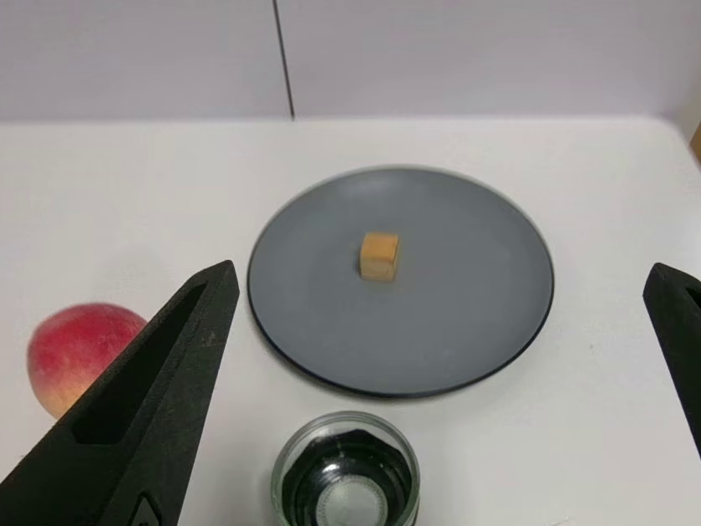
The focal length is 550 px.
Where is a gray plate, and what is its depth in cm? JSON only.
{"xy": [405, 337], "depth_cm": 38.9}
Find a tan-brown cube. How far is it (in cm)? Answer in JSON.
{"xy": [378, 249], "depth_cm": 40.8}
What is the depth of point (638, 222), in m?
0.48
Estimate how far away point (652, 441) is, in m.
0.34
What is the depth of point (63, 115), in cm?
57.9
